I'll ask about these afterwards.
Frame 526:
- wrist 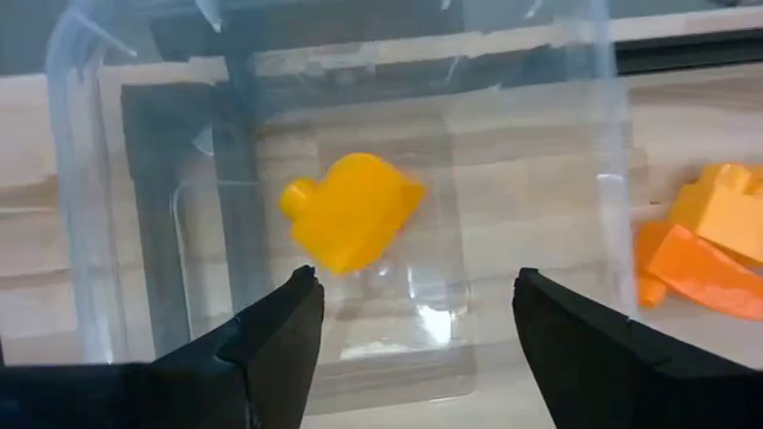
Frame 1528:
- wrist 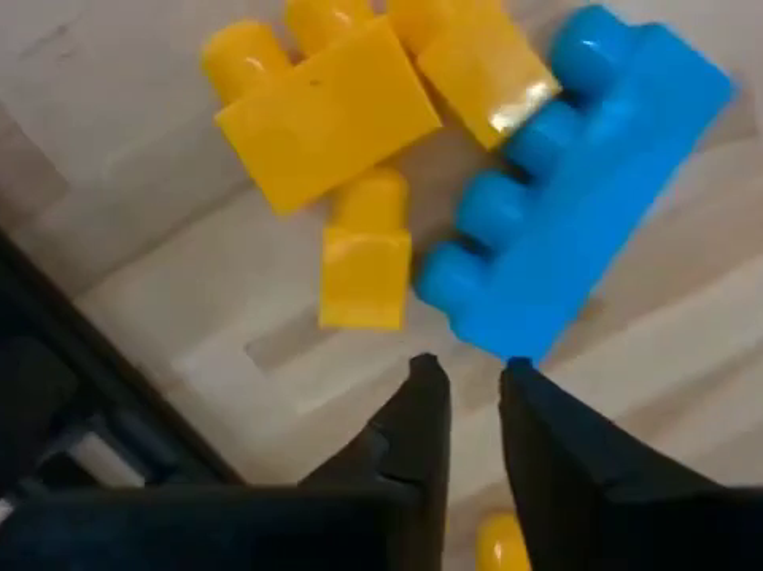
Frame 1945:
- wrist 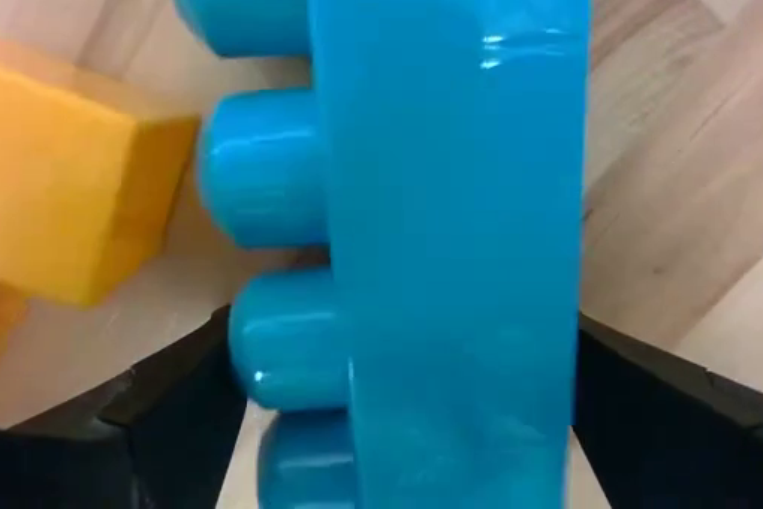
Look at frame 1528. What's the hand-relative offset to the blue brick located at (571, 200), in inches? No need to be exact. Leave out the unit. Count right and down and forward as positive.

(2, -1, 3)

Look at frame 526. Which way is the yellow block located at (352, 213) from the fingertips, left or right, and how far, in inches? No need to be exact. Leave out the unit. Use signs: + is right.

-1

